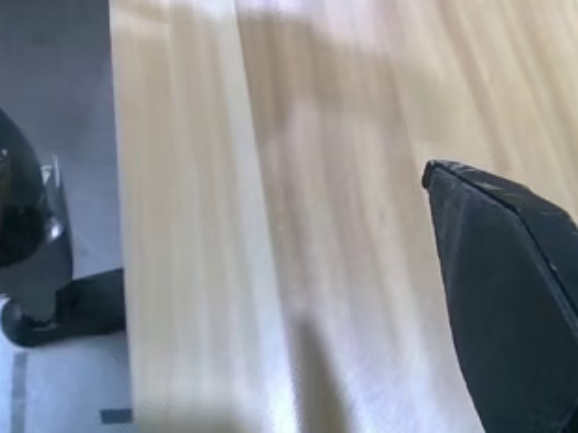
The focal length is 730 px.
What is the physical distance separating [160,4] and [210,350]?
14.6 centimetres

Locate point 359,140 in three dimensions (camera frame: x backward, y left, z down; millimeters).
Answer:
(-287, -26, -29)

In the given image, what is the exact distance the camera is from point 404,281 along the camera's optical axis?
0.884ft

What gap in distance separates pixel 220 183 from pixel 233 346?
61 millimetres

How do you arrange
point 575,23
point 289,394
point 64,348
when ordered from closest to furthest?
point 289,394
point 575,23
point 64,348

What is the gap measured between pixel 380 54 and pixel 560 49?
7.0 cm

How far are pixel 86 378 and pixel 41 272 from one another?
29.0 cm

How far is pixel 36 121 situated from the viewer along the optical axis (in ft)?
3.141

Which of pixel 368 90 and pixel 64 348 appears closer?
pixel 368 90

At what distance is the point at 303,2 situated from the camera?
307 millimetres

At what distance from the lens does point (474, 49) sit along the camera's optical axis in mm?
304

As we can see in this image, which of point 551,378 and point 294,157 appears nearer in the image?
point 551,378

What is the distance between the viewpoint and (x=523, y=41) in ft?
1.004

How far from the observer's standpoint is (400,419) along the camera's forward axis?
253mm

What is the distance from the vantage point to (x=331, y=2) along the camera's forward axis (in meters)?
0.308

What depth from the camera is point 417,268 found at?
0.271 m

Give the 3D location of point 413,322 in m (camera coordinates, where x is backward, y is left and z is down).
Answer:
(-0.265, -0.041, 0.035)

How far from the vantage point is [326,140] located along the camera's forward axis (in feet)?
0.940

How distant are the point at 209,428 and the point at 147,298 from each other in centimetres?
4.8

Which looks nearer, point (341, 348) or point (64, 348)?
point (341, 348)

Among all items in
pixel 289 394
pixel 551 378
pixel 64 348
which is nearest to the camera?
pixel 551 378

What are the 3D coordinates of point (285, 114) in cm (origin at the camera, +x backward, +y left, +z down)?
(-28.9, 0.2, -4.0)

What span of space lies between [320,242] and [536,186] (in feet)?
0.266
